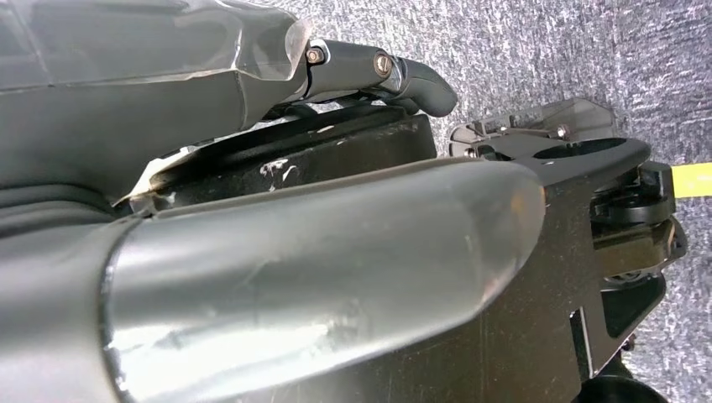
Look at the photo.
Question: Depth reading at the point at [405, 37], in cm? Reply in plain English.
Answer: From where the picture was taken, the point at [405, 37] is about 74.9 cm away.

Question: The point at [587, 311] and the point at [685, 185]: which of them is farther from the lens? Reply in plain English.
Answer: Of the point at [587, 311] and the point at [685, 185], the one farther from the camera is the point at [685, 185].

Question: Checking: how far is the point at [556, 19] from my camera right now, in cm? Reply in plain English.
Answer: The scene depth at the point at [556, 19] is 60.2 cm.

